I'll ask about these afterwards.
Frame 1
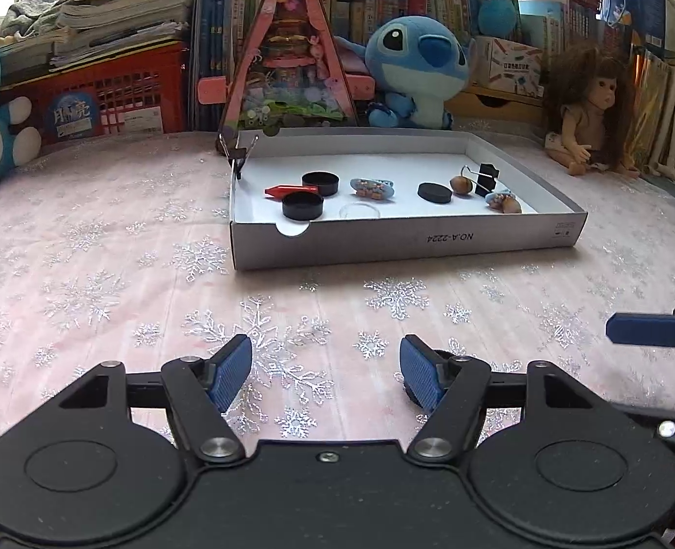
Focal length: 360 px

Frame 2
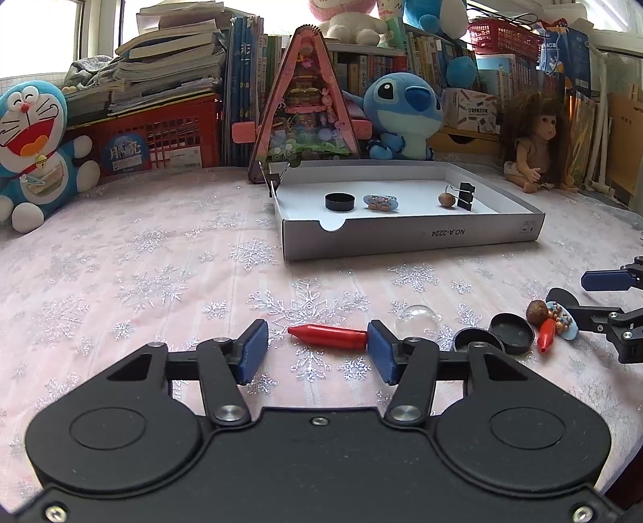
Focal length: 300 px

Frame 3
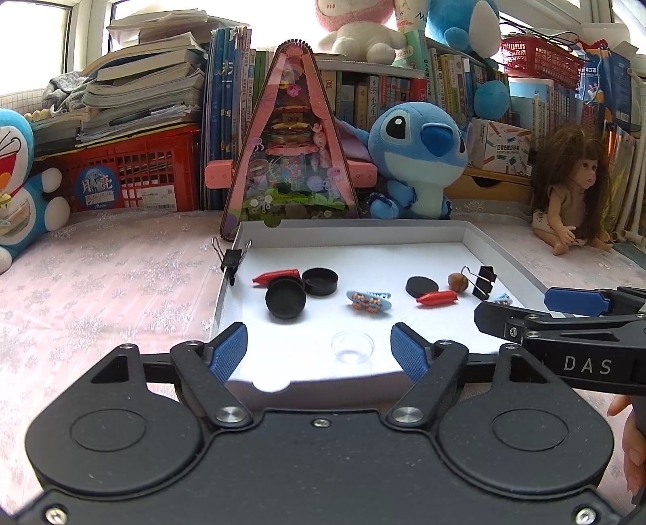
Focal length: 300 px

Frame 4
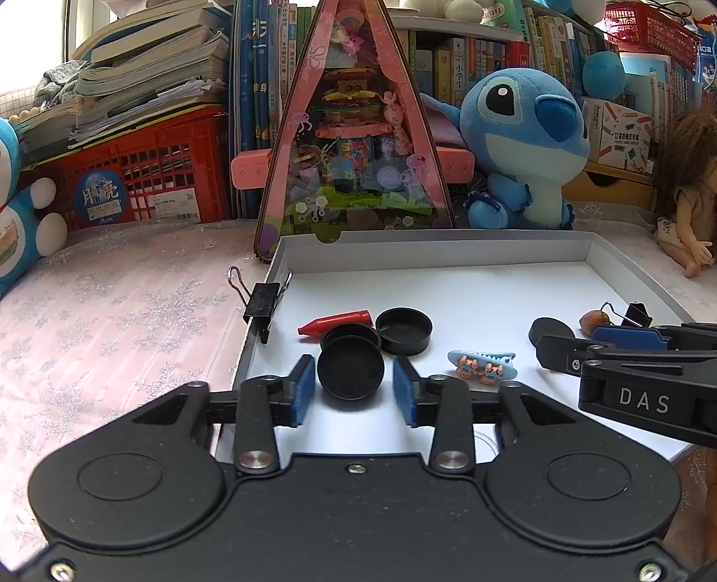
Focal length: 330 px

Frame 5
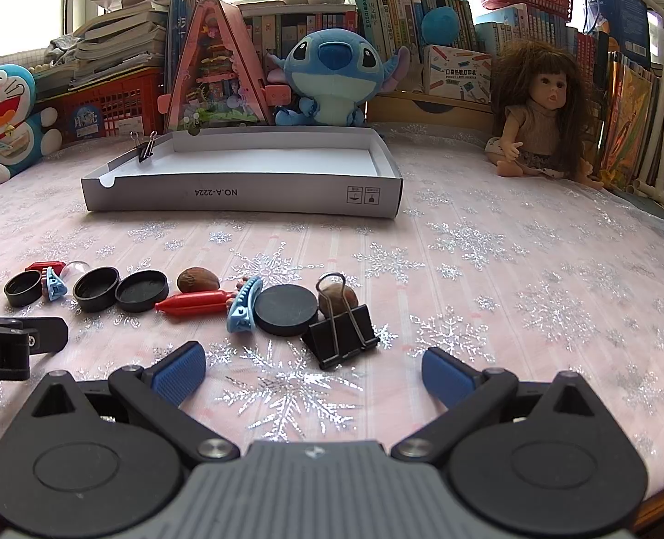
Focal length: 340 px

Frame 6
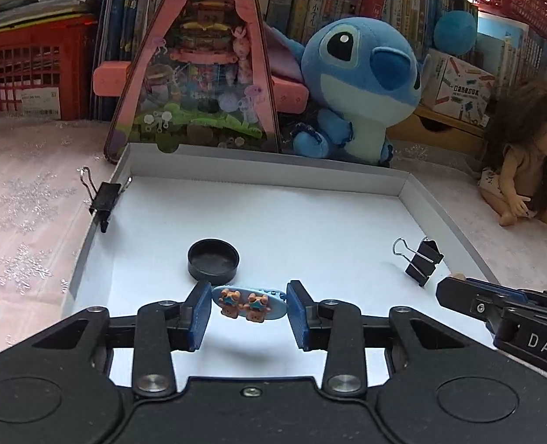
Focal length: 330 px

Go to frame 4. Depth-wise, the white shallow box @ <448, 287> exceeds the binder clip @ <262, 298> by 7.0 cm.
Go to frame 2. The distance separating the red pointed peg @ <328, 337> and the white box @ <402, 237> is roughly 12.2 cm.
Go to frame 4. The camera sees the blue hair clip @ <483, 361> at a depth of 16.2 cm.
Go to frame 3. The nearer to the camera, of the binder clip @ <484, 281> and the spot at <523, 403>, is the spot at <523, 403>.
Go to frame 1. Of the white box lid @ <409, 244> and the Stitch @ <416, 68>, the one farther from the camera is the Stitch.
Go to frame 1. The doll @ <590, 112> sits 47.0 cm from the camera.
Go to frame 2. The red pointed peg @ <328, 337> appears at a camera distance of 16.3 cm.
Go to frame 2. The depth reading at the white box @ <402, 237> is 24.7 cm.
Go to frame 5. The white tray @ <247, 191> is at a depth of 26.7 cm.
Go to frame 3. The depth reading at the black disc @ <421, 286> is 28.4 cm.
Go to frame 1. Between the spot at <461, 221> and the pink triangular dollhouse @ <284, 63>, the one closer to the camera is the spot at <461, 221>.
